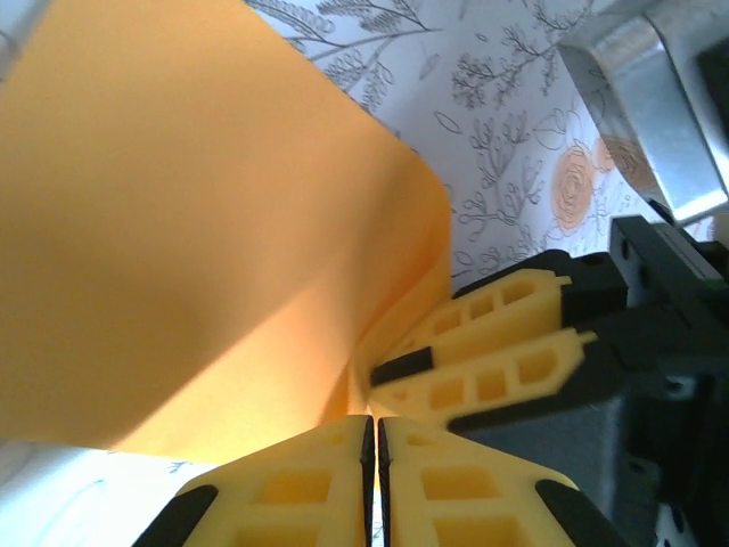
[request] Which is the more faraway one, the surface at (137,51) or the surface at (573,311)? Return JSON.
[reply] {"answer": "surface at (573,311)"}
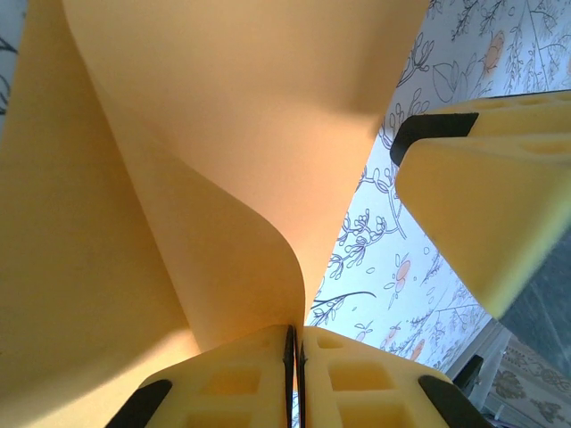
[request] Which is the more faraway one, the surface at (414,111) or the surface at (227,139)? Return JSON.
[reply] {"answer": "surface at (414,111)"}
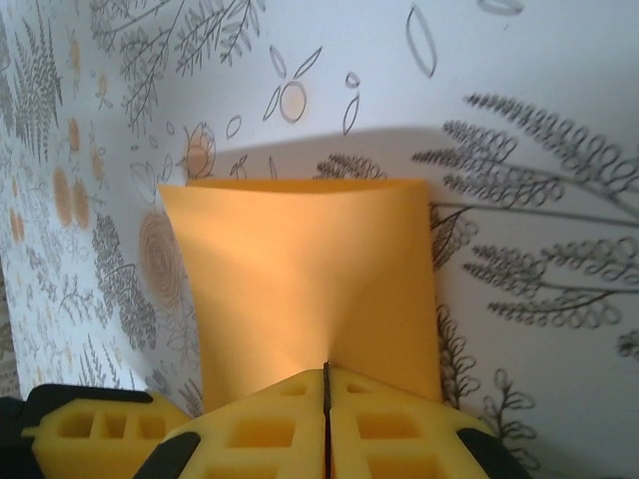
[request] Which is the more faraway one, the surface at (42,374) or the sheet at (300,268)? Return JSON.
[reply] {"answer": "surface at (42,374)"}
